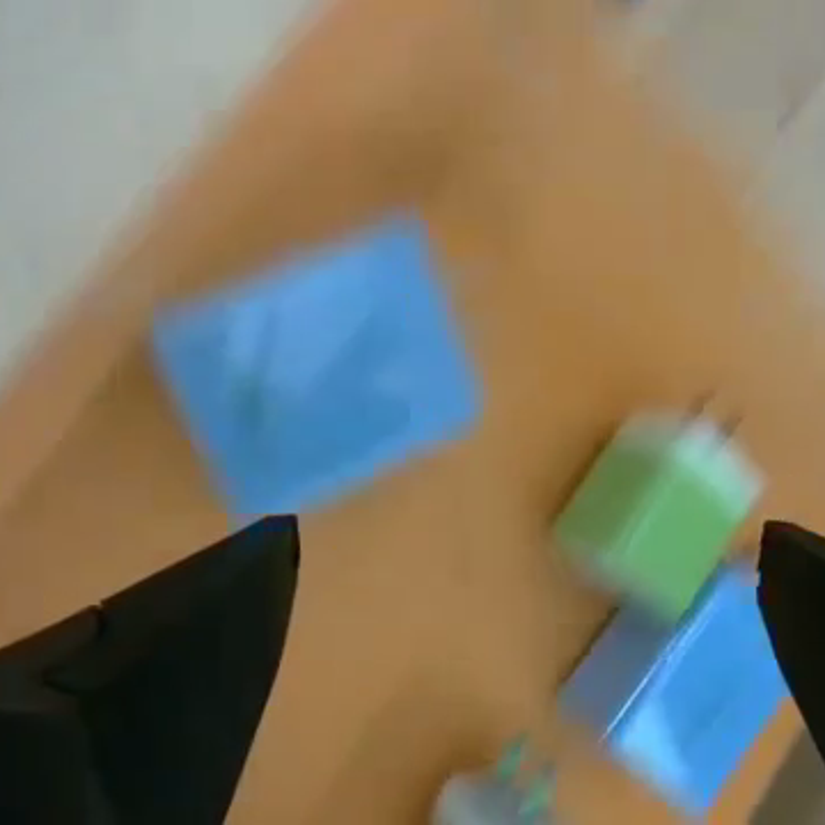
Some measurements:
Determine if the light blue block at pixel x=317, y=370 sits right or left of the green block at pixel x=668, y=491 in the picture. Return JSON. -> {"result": "left"}
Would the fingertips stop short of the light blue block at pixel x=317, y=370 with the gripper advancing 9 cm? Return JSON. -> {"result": false}
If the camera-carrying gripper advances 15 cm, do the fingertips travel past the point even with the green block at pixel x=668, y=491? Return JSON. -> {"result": true}
